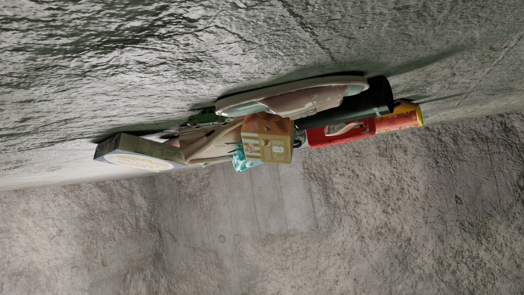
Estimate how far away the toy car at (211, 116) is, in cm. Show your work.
Edges: (186, 123), (232, 118)
Real span ≈ 9.1 cm
Apparent span = sqrt((232 - 186)^2 + (123 - 118)^2) = 46 px
Focal length ≈ 380 px
Depth = focal length * real span / apparent span = 380 * 9.1 / 46 = 75.2 cm
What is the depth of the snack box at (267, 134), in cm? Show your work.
Edges: (241, 137), (294, 137)
Real span ≈ 10.6 cm
Apparent span = 294 - 241 = 53 px
Depth = focal length * real span / apparent span = 380 * 10.6 / 53 = 76.0 cm
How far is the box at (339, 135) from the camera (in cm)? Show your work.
Edges: (307, 139), (375, 126)
Real span ≈ 19.8 cm
Apparent span = sqrt((375 - 307)^2 + (139 - 126)^2) = 69 px
Depth = focal length * real span / apparent span = 380 * 19.8 / 69 = 109.0 cm
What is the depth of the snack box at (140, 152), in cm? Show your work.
Edges: (96, 146), (187, 165)
Real span ≈ 23.3 cm
Apparent span = sqrt((187 - 96)^2 + (165 - 146)^2) = 93 px
Depth = focal length * real span / apparent span = 380 * 23.3 / 93 = 95.2 cm
